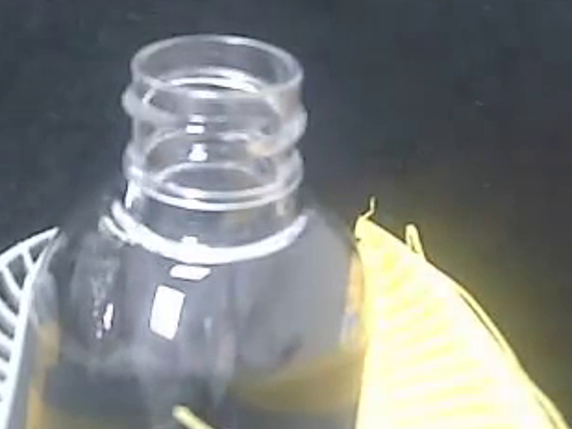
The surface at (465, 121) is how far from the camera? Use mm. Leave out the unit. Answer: 259
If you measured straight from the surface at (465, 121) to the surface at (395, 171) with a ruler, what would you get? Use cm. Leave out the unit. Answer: 3.3
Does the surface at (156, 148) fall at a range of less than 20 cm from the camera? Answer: yes
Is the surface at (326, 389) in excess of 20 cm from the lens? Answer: no
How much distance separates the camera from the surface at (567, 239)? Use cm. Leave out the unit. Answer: 24.3
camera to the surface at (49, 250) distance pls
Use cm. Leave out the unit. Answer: 11.5
